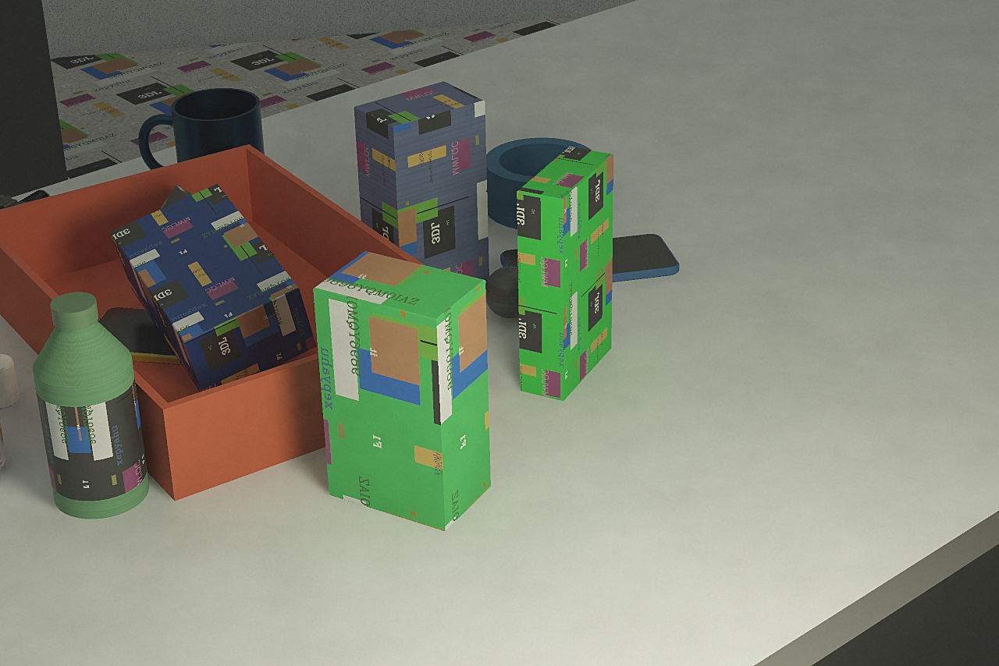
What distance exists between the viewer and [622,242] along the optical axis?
1611 millimetres

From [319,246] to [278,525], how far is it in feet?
1.235

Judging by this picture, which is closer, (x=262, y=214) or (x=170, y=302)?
(x=170, y=302)

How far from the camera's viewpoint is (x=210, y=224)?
1.453 m

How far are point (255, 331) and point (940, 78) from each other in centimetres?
91.8

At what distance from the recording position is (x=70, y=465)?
1.246 meters

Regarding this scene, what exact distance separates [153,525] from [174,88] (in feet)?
10.308

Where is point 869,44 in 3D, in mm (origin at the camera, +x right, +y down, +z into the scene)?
(416, -325, 2060)

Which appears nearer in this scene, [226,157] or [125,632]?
[125,632]

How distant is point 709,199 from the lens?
67.14 inches

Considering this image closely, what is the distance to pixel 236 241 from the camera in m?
1.433

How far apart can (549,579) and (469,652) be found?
0.089m

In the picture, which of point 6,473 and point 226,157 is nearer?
point 6,473

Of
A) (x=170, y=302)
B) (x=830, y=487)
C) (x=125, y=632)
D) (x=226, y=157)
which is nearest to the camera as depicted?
(x=125, y=632)

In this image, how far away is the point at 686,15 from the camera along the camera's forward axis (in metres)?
2.157

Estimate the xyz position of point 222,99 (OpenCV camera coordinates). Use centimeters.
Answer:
(-26.1, -22.1, 172.8)

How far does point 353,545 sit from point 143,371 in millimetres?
296

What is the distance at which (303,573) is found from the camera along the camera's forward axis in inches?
47.47

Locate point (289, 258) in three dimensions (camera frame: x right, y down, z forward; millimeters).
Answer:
(-184, -65, 1607)

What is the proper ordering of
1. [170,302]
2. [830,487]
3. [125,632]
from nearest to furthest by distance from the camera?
[125,632]
[830,487]
[170,302]

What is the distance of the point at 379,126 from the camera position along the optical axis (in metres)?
1.460

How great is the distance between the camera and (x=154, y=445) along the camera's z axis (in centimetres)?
128.6

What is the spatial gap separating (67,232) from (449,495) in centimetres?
51.7
